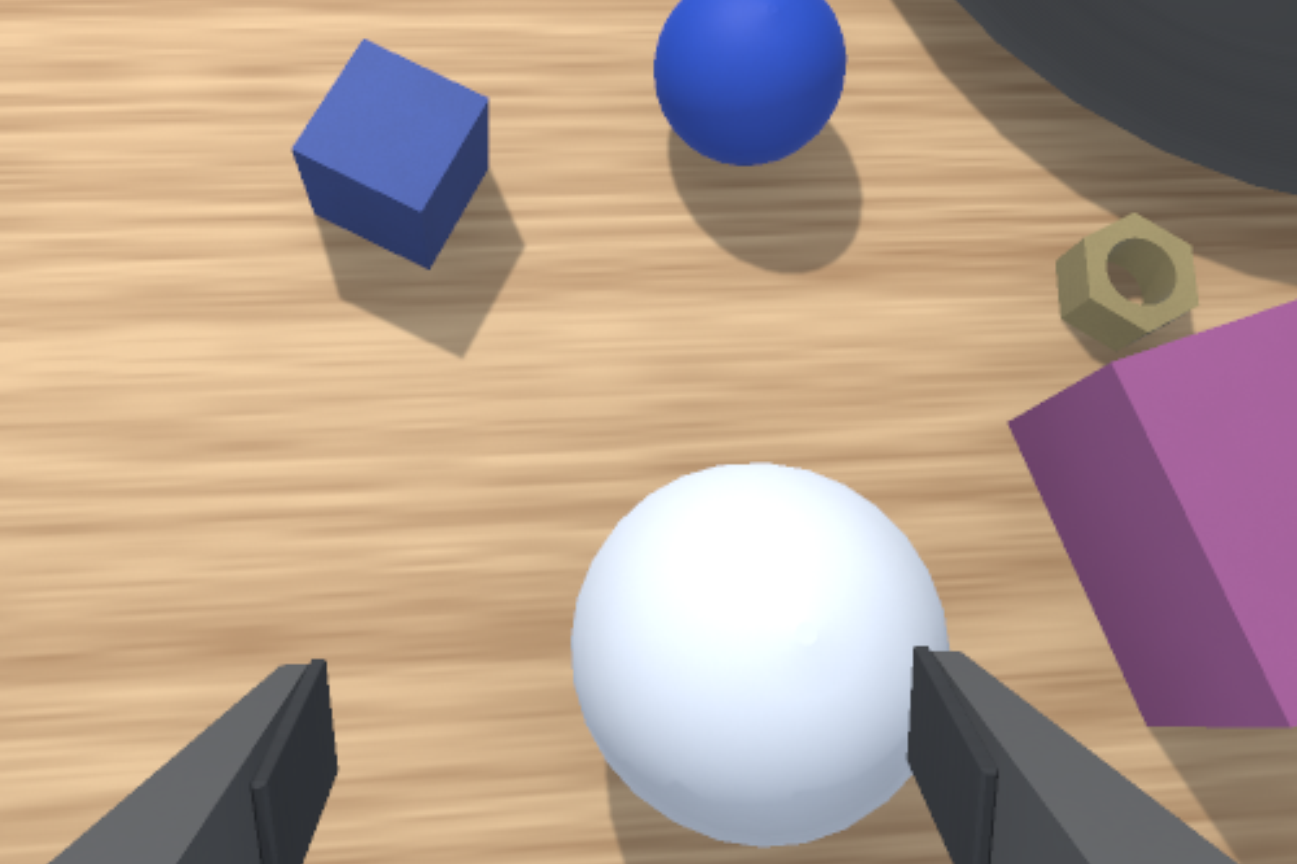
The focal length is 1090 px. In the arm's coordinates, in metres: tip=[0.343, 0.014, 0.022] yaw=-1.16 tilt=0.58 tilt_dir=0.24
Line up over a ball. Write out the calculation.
Ball: pixel (756, 652)
Where the gripper would land: (557, 713)
Error right in the image ≈ 0.026 m
Error up in the image ≈ 0.008 m
Image right, in the arm's axes = (cos(yaw), sin(yaw)) = (cos(-1.16), sin(-1.16)) = (0.399, -0.917)
Image up, in the arm's axes = (-sin(yaw), cos(yaw)) = (0.917, 0.399)
Move = error right × image right + error up × image up = 0.026 × (0.399, -0.917) + 0.008 × (0.917, 0.399) = (0.018, -0.021) m
New position = tip + move = (0.343, 0.014) + (0.018, -0.021) = (0.361, -0.007) m
Distance to move = √(0.018² + (-0.021)²) = 0.028 m
Lined up to begin with (within 0.02 m)? 0.028 ≥ 0.02, so no
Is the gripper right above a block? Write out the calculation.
Block: pixel (395, 154)
Where the gripper would land: (557, 713)
Error right in the image ≈ -0.034 m
Error up in the image ≈ 0.111 m
Image right, in the arm's axes = (cos(yaw), sin(yaw)) = (cos(-1.16), sin(-1.16)) = (0.399, -0.917)
Image up, in the arm's axes = (-sin(yaw), cos(yaw)) = (0.917, 0.399)
Move = error right × image right + error up × image up = -0.034 × (0.399, -0.917) + 0.111 × (0.917, 0.399) = (0.088, 0.075) m
New position = tip + move = (0.343, 0.014) + (0.088, 0.075) = (0.431, 0.089) m
Distance to move = √(0.088² + 0.075²) = 0.116 m
Lined up (within 0.02 m)? 0.116 ≥ 0.02, so no
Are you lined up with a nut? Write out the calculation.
Nut: pixel (1150, 268)
Where the gripper would land: (557, 713)
Error right in the image ≈ 0.141 m
Error up in the image ≈ 0.098 m
Image right, in the arm's axes = (cos(yaw), sin(yaw)) = (cos(-1.16), sin(-1.16)) = (0.399, -0.917)
Image up, in the arm's axes = (-sin(yaw), cos(yaw)) = (0.917, 0.399)
Move = error right × image right + error up × image up = 0.141 × (0.399, -0.917) + 0.098 × (0.917, 0.399) = (0.146, -0.090) m
New position = tip + move = (0.343, 0.014) + (0.146, -0.090) = (0.489, -0.076) m
Distance to move = √(0.146² + (-0.090)²) = 0.172 m
Lined up (within 0.02 m)? 0.172 ≥ 0.02, so no
